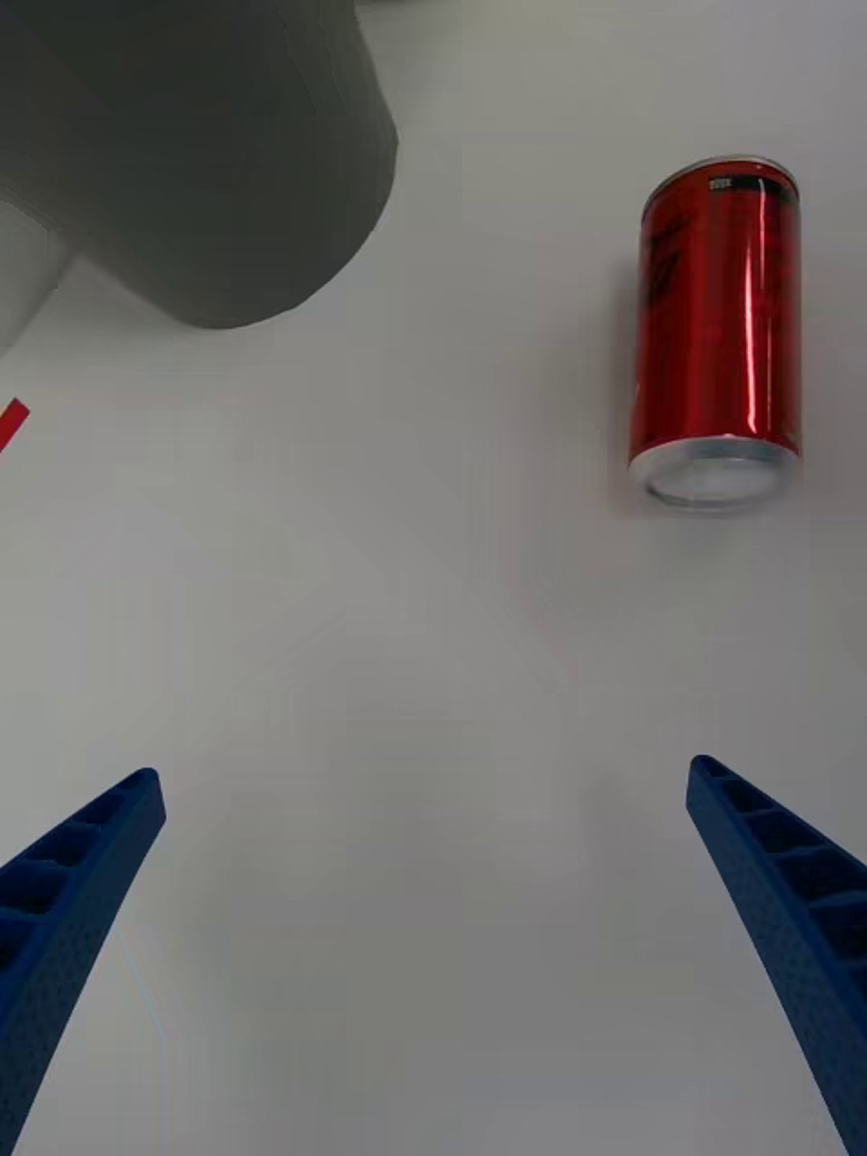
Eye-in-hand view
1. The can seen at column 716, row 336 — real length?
My estimate is 0.112 m.
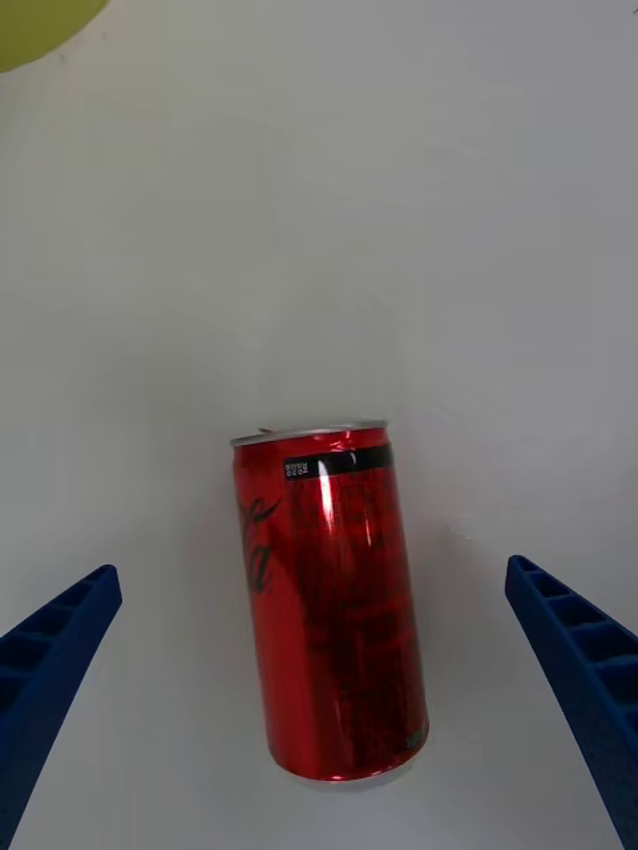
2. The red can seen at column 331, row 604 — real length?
My estimate is 0.098 m.
